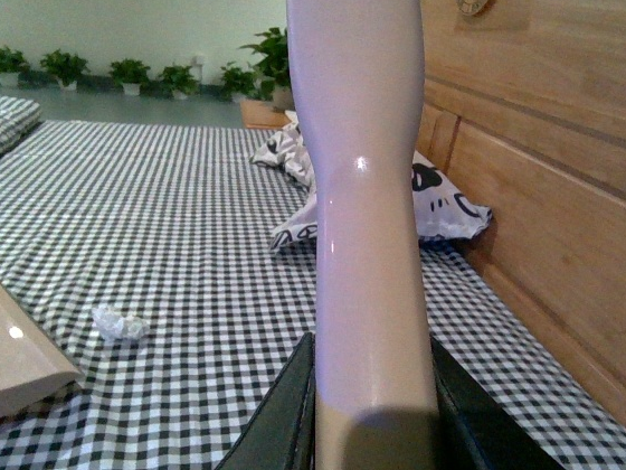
The pale glossy upright handle near (362,178) sits 0.101 m from the camera.
The camera sees the surface at (484,285) at a depth of 0.797 m.
From where the picture was taken, the surface at (146,133) is about 1.386 m away.
From the lens, the surface at (22,141) is about 1.212 m away.
The distance from the camera to the surface at (295,53) comes out to 0.119 m.
The z-distance from the camera to the surface at (452,269) is 0.840 m.
